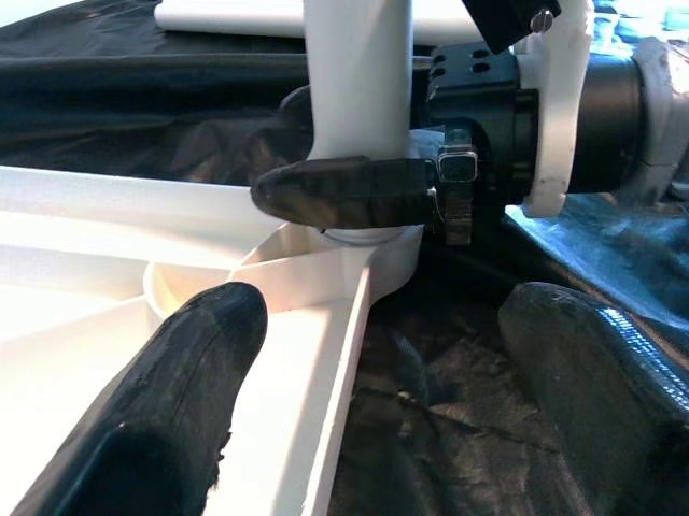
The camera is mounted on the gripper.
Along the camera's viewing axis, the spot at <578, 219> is 20.8 cm out.
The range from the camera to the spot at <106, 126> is 29.0 cm.
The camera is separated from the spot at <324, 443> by 11.4 cm.
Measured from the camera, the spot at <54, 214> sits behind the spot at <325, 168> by 5.8 cm.
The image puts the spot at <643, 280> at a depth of 18.6 cm.
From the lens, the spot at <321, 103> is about 14.7 cm away.
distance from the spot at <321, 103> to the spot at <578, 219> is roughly 13.9 cm
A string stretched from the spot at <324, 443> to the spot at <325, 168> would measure 8.4 cm.
